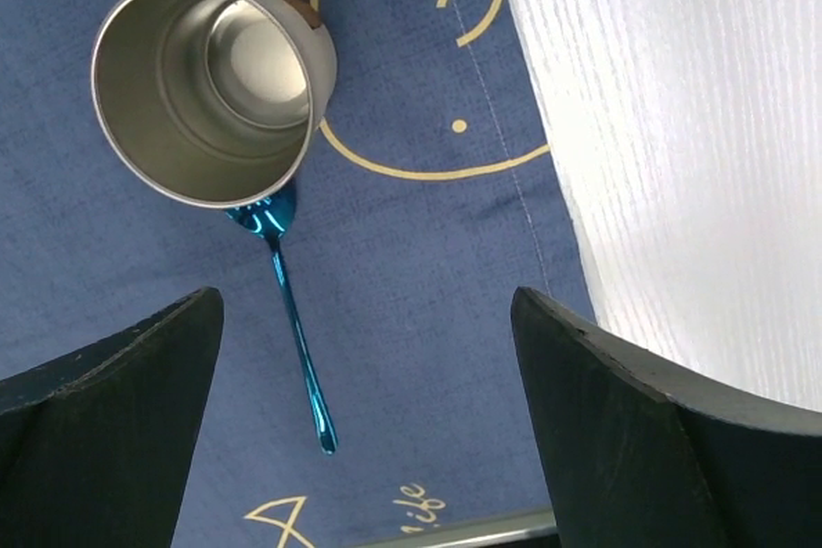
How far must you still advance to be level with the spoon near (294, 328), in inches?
~2.9 in

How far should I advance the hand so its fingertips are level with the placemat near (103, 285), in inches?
~3.6 in

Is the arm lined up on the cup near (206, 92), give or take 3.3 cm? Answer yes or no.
No

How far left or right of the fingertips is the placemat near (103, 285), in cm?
15.6 cm left

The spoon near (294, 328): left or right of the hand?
Left

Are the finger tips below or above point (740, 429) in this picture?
Above

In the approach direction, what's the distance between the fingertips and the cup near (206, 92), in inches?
~5.0 in

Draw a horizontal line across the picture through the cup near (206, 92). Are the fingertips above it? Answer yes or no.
No

